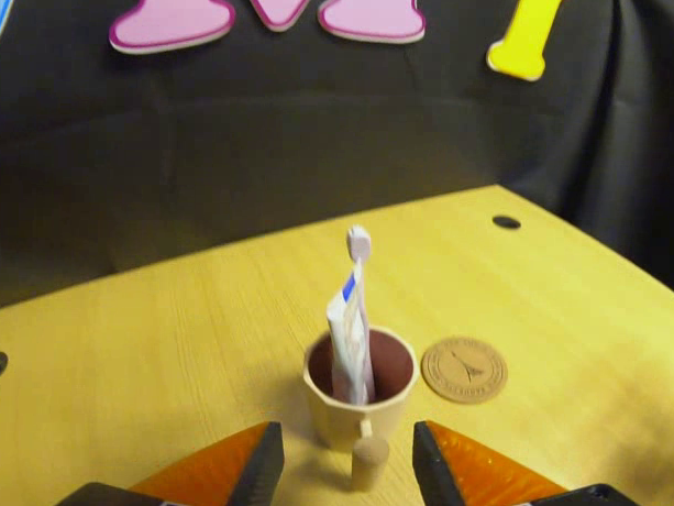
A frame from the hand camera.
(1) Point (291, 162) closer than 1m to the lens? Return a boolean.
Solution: True
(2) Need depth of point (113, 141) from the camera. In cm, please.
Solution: About 29.3cm from the camera.
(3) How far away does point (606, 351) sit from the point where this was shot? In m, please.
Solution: Around 0.309m.
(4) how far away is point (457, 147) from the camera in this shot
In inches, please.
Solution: 20.1in.
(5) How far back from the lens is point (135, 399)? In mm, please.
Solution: It's 267mm away.
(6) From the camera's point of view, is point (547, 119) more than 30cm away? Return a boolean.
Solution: True
